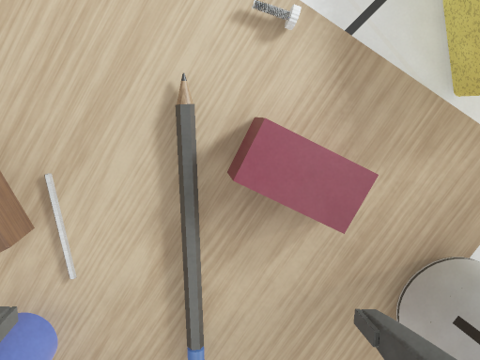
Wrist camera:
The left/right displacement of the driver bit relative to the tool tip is 6.0 centimeters to the left.
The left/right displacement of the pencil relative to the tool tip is 0.2 centimeters to the right.
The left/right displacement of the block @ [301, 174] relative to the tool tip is 4.7 centimeters to the right.
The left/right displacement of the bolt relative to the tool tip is 3.9 centimeters to the right.
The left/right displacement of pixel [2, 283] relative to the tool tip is 9.2 centimeters to the left.
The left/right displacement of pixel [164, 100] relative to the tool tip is 1.0 centimeters to the left.
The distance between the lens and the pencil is 20.2 centimeters.
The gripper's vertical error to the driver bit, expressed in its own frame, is 1.3 centimeters up.
